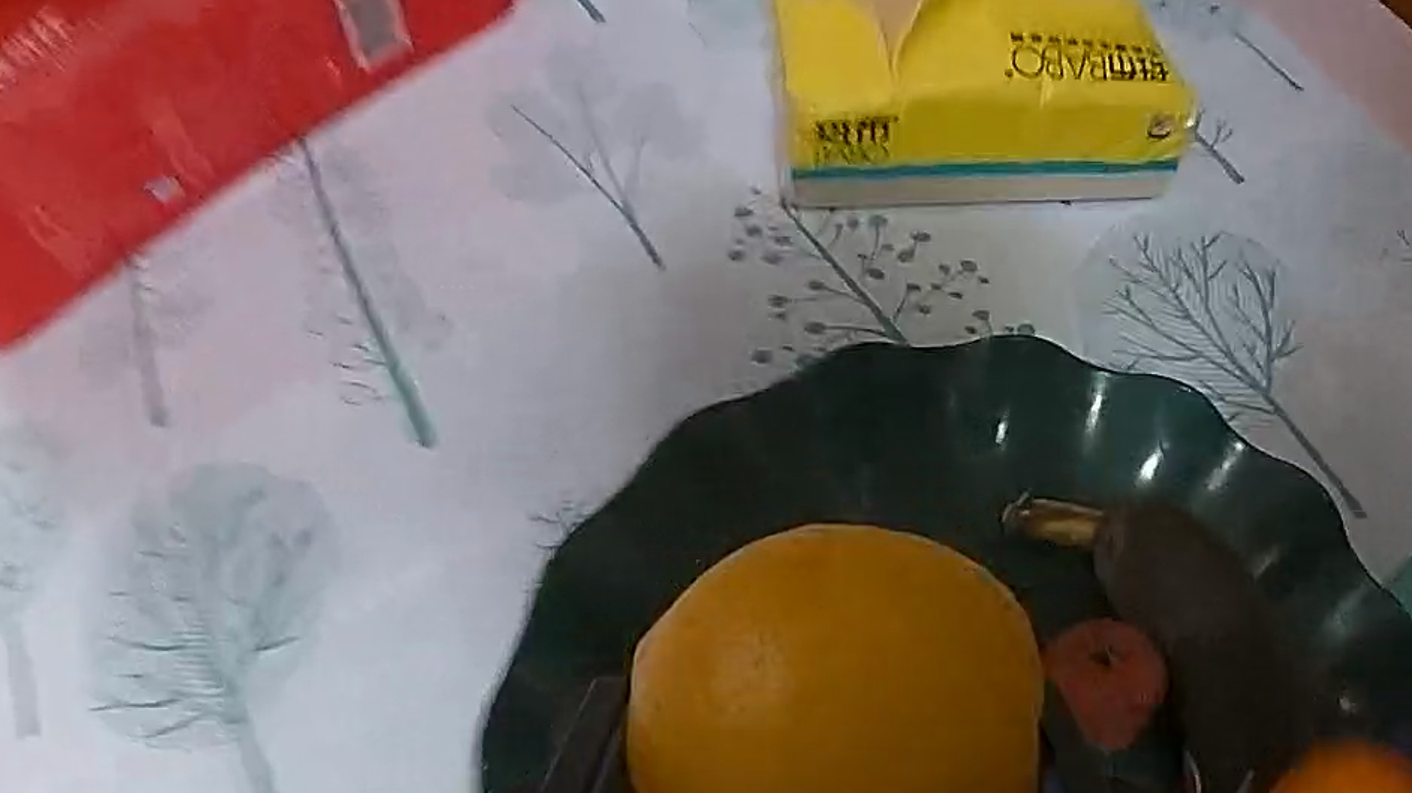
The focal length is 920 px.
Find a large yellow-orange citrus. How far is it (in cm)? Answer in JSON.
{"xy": [836, 732], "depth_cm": 8.3}
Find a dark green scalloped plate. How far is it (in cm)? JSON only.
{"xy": [1237, 463], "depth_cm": 22.7}
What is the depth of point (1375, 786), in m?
0.12
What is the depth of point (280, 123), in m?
0.28
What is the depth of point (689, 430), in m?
0.22
